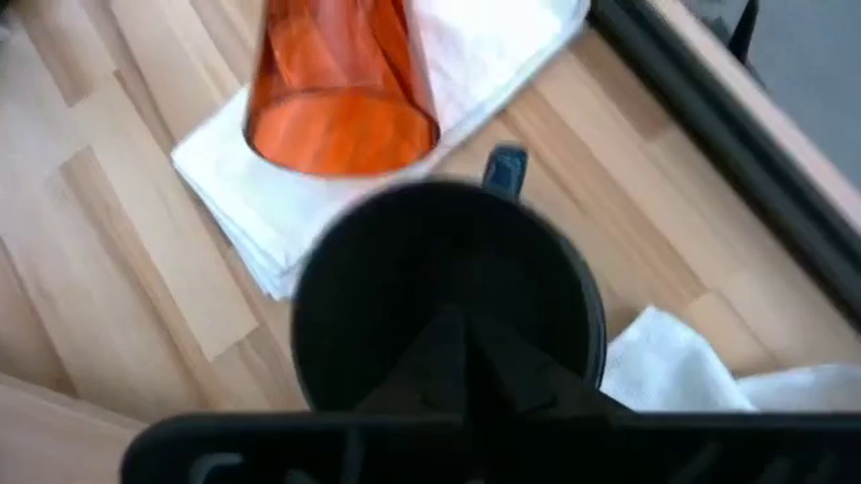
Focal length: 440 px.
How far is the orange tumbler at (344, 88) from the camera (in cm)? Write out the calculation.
Actual size ≈ 6.8 cm
Opposite edges: (252, 88), (413, 88)
Size in pixels = 413 - 252 = 161 px
Distance = focal length · actual size / size in pixels = 440 · 6.8 / 161 = 18.6 cm
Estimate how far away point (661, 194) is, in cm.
22.4
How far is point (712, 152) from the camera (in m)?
0.220
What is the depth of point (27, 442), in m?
0.242
